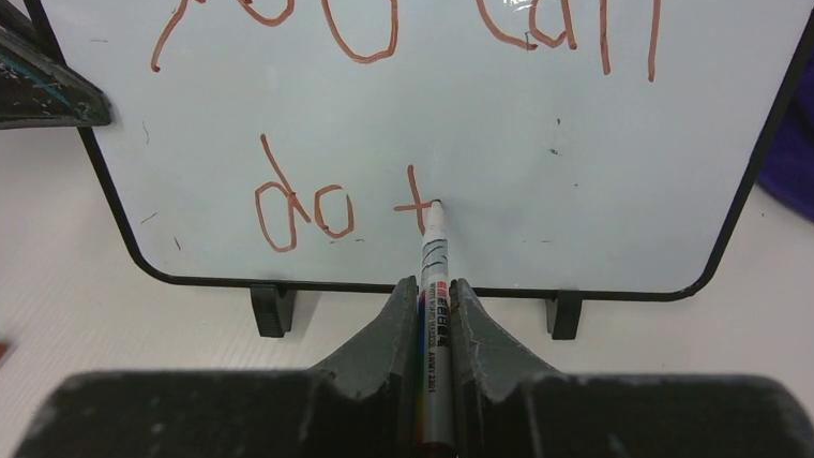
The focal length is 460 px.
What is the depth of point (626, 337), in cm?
27.2
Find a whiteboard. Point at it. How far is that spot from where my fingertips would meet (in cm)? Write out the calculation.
Where the fingertips would meet: at (434, 287), depth ≈ 15.0 cm
Whiteboard: at (427, 77), depth ≈ 18.6 cm
Ahead = object depth - fingertip depth = 18.6 - 15.0 = 3.6 cm
Right of the fingertips ≈ -0.3 cm
Down from the fingertips ≈ -8.0 cm
Straight-line distance = √(ahead² + right² + down²) = √(3.6² + (-0.3)² + (-8.0)²) = 8.8 cm
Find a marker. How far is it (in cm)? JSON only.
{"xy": [434, 454], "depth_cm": 8.5}
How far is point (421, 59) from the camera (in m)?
0.182
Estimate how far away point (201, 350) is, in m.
0.254
